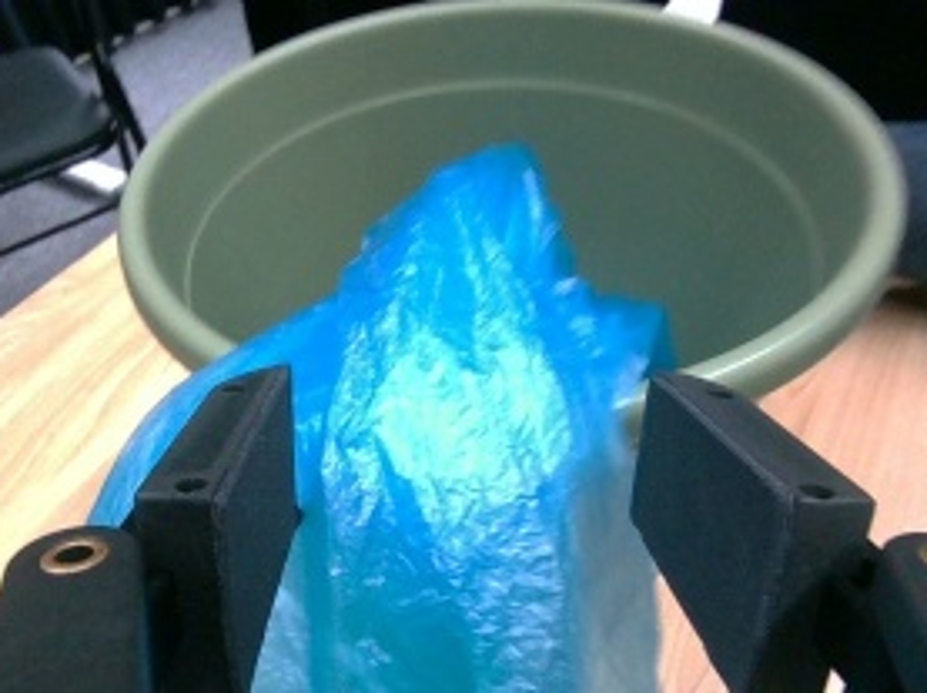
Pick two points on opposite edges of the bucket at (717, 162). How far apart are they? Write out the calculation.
Actual size ≈ 20.9 cm
Edge pixels: (133, 172), (902, 209)
Size in pixels = sqrt((902 - 133)^2 + (209 - 172)^2) = 770 px
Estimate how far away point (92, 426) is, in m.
0.422
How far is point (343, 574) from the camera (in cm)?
10.8
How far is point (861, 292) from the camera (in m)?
0.160
